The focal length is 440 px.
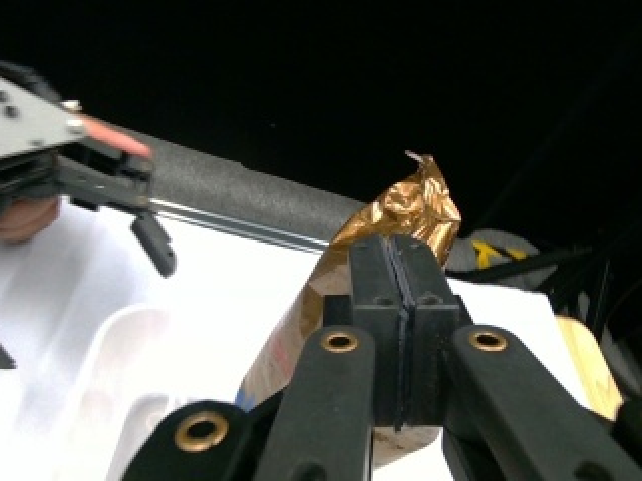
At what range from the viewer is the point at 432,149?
3.698 ft

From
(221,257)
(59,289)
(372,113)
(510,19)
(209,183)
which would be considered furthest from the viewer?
(209,183)

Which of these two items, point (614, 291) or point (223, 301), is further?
point (614, 291)

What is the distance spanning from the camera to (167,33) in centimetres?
94.9

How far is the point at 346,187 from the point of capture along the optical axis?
1252 mm

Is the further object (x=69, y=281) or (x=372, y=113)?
(x=372, y=113)

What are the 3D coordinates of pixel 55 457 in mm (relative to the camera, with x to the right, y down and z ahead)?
(-102, 84, 173)

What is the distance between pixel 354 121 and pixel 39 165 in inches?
35.91

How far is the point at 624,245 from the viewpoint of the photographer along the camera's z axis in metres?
1.146

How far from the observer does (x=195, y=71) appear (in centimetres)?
101.2

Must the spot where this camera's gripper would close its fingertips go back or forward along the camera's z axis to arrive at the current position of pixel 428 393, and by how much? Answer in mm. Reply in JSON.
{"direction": "back", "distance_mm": 30}

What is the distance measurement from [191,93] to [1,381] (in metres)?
0.913

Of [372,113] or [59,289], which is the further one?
[372,113]

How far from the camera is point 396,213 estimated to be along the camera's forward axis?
0.464ft

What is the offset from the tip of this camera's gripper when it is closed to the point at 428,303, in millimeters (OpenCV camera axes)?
(4, 3, -31)

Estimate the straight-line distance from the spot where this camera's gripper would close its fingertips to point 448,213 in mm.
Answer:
41

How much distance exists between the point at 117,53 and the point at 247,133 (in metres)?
0.332

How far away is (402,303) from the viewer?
8.2cm

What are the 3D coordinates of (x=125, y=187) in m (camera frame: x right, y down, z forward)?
(-0.117, -0.032, 0.268)

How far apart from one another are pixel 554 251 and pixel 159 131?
1.180 metres

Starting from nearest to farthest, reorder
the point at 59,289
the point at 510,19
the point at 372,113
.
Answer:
the point at 59,289 → the point at 510,19 → the point at 372,113

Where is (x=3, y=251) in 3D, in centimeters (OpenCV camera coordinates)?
(-22.2, 0.8, 31.7)

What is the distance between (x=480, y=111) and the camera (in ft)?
3.379

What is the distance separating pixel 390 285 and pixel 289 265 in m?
0.302

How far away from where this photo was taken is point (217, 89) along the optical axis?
104.3cm

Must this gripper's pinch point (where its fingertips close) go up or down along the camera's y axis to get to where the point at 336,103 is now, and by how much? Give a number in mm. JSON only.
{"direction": "up", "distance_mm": 339}
